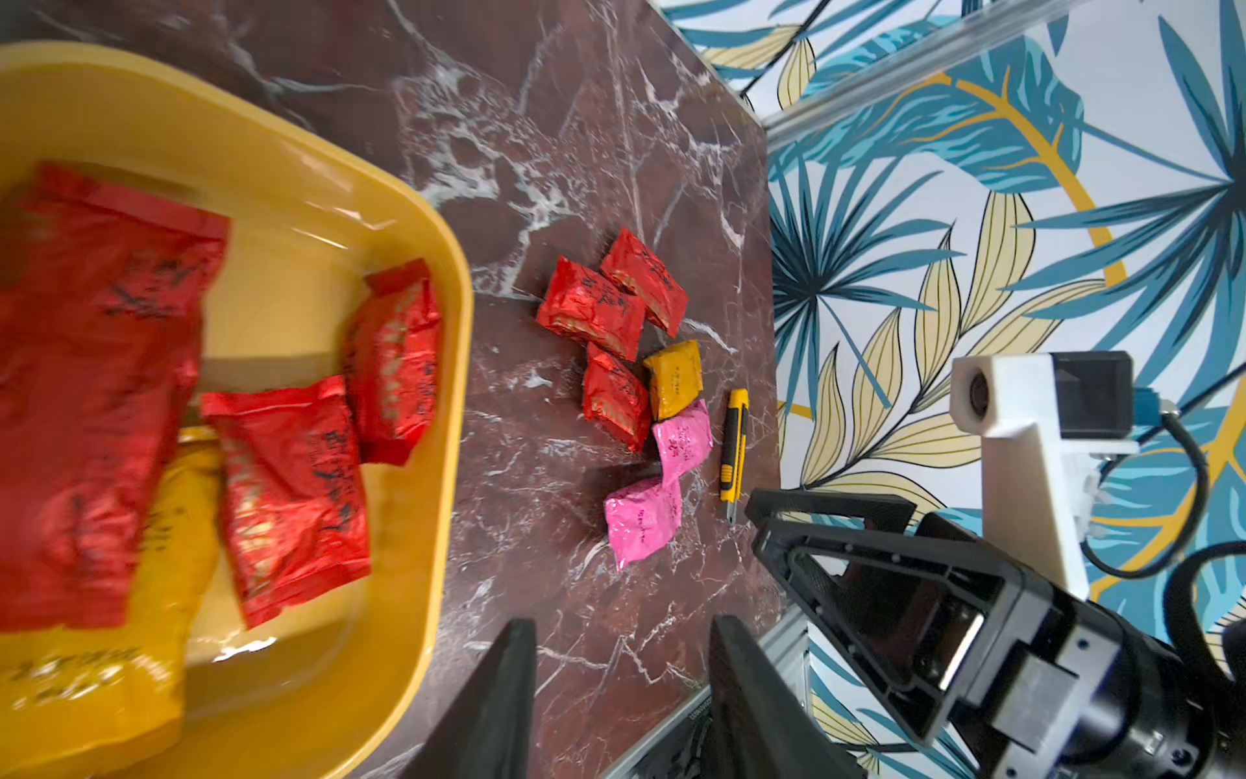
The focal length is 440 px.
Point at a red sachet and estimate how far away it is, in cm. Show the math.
Pixel: (296, 515)
Edge pixels: (273, 390), (308, 601)
Size in the image = √((308 - 273)² + (601 - 390)²) = 214 px
Actual size ≈ 9.3 cm
Depth = focal length × actual size / size in the image = 440 × 9.3 / 214 = 19.1 cm
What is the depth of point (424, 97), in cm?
28.5
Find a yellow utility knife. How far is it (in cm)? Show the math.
Pixel: (737, 407)
Edge pixels: (726, 516), (740, 389)
Size in the image = √((740 - 726)² + (516 - 389)²) = 128 px
Actual size ≈ 14.8 cm
Depth = focal length × actual size / size in the image = 440 × 14.8 / 128 = 50.9 cm
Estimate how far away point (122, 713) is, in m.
0.149
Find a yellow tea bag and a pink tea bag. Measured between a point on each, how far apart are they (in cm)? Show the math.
Yellow tea bag: at (672, 366), depth ≈ 40.8 cm
Pink tea bag: at (646, 507), depth ≈ 36.9 cm
Difference across the image ≈ 11.6 cm
Depth difference = 40.8 - 36.9 = 3.9 cm
Total distance = √(difference across the image² + depth difference²) = √(11.6² + 3.9²) = 12.2 cm
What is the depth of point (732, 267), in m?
0.594
